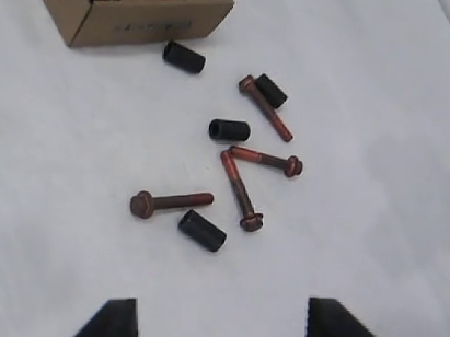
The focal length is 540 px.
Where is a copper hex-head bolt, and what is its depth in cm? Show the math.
Location: (249, 86)
Edge pixels: (243, 79), (286, 141)
Apparent span = sqrt((286 - 243)**2 + (141 - 79)**2) = 75 px
Physical span ~ 7.0 cm
Depth = focal length * physical span / apparent span = 540 * 7.0 / 75 = 50.4 cm
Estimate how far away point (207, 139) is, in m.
0.454
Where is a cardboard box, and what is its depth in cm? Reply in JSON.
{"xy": [180, 12], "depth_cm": 44.2}
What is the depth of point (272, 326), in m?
0.407
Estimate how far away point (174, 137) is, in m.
0.435
